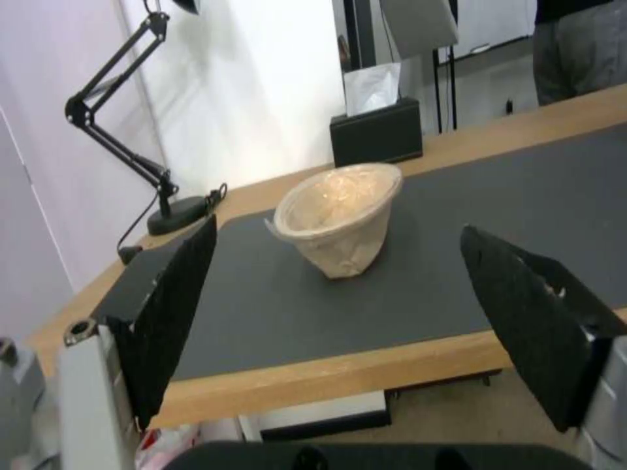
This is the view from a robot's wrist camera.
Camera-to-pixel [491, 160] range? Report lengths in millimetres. 563
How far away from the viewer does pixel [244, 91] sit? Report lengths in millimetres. 835
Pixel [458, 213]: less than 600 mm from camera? Yes.
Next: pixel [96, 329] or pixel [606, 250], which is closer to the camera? pixel [96, 329]
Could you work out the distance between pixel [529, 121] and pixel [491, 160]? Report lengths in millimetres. 240
